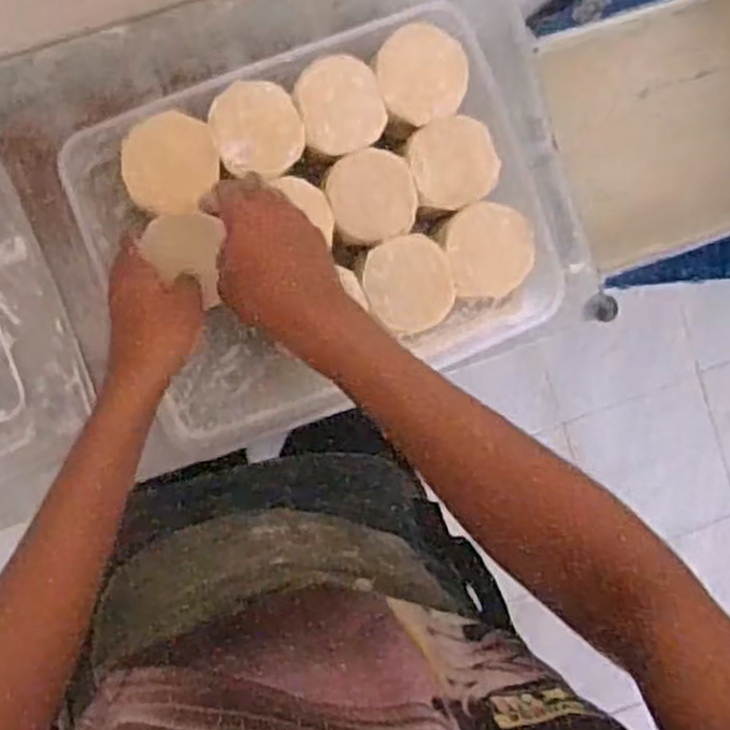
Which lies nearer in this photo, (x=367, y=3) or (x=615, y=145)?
(x=367, y=3)

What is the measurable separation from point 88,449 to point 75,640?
11.3cm

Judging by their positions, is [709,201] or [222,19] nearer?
[222,19]

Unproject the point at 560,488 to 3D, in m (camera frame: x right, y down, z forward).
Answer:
(0.107, 0.070, 0.471)

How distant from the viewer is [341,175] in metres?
0.685

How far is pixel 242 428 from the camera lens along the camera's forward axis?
2.338 ft

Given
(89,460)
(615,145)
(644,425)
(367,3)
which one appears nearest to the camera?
(89,460)

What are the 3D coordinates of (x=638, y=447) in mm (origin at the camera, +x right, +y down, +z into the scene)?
(524, 164, 1669)

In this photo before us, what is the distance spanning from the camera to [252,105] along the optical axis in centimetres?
66.3

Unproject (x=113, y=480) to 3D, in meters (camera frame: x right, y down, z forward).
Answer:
(-0.158, 0.072, 0.484)

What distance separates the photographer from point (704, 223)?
992 mm

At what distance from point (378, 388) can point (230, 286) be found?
0.129 metres

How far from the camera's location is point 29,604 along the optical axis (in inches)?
17.10

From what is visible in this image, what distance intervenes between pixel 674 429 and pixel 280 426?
1.185 metres

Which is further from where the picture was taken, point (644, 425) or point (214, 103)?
point (644, 425)

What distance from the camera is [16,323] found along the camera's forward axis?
2.184 ft

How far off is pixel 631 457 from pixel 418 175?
1.132 metres

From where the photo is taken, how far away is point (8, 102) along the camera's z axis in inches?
26.15

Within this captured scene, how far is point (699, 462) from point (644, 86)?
101.0cm

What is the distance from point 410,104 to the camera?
0.700 meters

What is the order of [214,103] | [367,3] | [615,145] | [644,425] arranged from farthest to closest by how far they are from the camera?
[644,425]
[615,145]
[367,3]
[214,103]

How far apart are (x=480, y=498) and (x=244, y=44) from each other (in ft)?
1.549

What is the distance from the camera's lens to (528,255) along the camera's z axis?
72.6 cm
